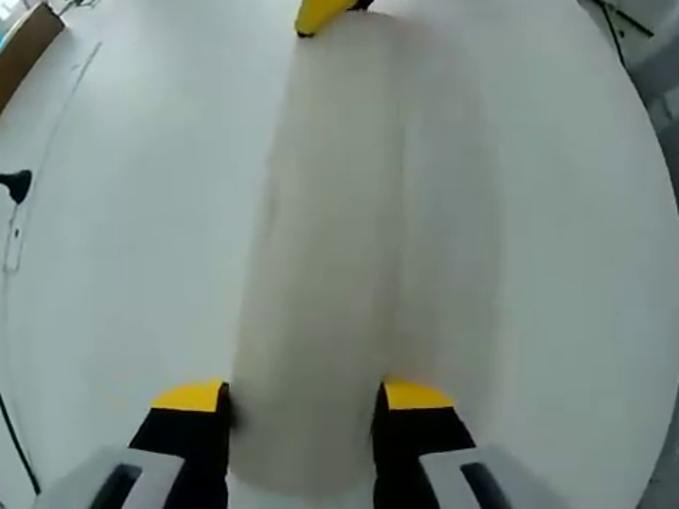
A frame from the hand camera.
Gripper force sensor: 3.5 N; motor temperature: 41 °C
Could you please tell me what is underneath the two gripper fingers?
A white tabletop is underneath the gripper fingers.
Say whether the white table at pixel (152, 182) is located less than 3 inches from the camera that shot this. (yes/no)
No
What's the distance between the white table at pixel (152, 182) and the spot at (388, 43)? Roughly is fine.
Around 6 inches
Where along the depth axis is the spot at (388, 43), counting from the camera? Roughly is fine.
Around 5 inches
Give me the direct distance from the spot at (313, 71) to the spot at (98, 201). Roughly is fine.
Around 7 inches
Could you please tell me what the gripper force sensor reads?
3.5 N
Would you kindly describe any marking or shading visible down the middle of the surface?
A broad, greyish-beige band of shading runs down the middle of the surface.
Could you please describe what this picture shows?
It shows a wide-angle view of a mostly bare white table, with two black gripper fingers with yellow parts at the bottom, a yellow and black object at the top, and a few items around the edges.
